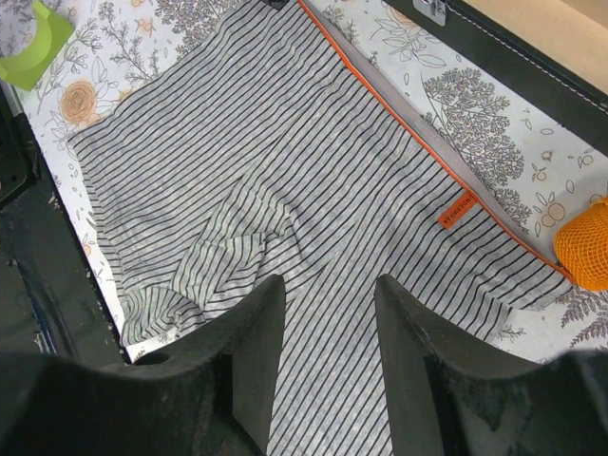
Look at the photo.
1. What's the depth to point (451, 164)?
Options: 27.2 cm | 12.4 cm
27.2 cm
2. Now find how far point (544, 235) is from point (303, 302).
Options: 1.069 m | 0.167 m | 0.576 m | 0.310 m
0.167 m
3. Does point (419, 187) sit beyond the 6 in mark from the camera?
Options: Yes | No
Yes
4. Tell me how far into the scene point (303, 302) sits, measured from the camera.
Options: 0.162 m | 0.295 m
0.295 m
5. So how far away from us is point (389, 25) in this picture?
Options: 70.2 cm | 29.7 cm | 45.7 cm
29.7 cm
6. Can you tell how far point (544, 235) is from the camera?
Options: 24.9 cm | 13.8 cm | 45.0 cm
24.9 cm
